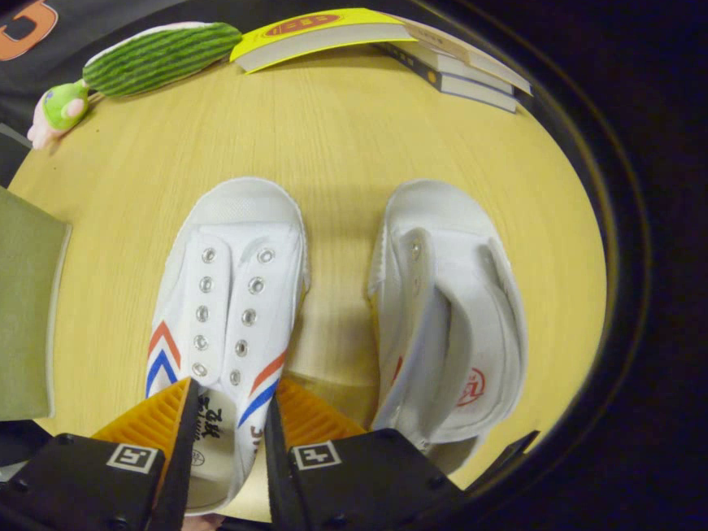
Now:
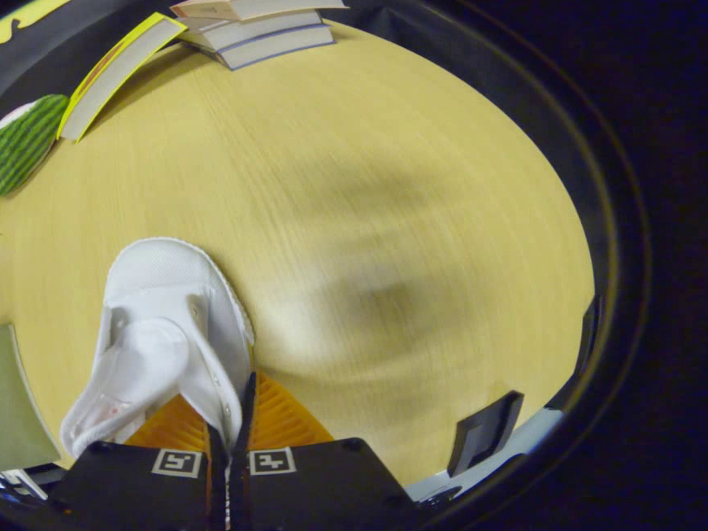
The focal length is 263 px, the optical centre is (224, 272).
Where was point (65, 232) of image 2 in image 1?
[218, 148]
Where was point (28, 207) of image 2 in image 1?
[156, 113]
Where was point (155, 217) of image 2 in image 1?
[365, 177]
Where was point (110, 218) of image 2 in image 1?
[299, 154]
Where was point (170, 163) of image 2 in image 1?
[381, 136]
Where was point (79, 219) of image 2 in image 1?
[246, 141]
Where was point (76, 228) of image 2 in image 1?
[241, 148]
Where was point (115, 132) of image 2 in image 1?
[304, 83]
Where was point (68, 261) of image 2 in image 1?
[216, 178]
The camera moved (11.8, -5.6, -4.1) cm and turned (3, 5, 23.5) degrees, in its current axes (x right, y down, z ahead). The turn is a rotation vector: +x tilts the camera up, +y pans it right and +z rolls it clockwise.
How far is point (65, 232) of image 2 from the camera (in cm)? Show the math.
In image 1: (218, 148)
Lens distortion: too large to triangulate
Estimated depth: about 27.9 cm
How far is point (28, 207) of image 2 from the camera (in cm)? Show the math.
In image 1: (156, 113)
Lens distortion: too large to triangulate
Estimated depth: about 34.7 cm
